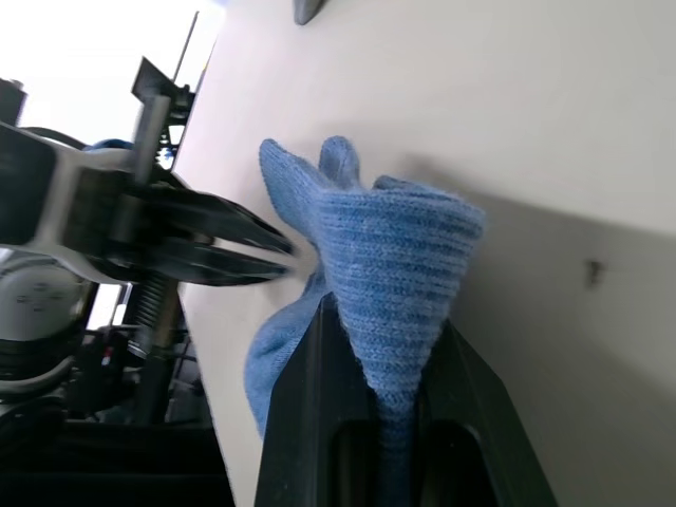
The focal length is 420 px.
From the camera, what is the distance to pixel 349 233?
62mm

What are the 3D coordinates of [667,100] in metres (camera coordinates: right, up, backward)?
(0.068, 0.031, -0.084)

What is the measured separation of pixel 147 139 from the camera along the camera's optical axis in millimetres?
173

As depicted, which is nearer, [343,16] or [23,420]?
[343,16]

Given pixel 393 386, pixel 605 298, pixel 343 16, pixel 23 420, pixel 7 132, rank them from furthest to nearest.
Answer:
1. pixel 23 420
2. pixel 343 16
3. pixel 7 132
4. pixel 605 298
5. pixel 393 386

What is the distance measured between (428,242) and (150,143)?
15.2cm

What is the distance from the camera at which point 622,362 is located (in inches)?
3.02

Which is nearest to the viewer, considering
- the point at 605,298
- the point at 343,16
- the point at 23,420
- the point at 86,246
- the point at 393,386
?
the point at 393,386

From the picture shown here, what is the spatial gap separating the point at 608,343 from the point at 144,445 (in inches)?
40.68

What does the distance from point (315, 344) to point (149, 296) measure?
15.3 cm

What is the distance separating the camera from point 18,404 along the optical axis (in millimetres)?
301

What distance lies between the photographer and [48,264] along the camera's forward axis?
9.51 inches

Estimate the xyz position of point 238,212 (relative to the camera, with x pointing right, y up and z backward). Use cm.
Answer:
(-3.8, 1.5, -16.0)

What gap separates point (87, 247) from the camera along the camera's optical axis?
0.171 meters

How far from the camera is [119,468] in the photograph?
0.852 metres

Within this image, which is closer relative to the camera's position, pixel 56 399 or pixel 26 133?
pixel 26 133

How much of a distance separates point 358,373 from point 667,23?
10.0 centimetres

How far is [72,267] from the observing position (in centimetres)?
18.4

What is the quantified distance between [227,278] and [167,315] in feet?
0.196

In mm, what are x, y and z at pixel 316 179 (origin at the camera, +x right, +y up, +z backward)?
(-5, 17, -96)

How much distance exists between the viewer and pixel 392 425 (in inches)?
2.40

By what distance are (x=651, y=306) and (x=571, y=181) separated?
3.3cm
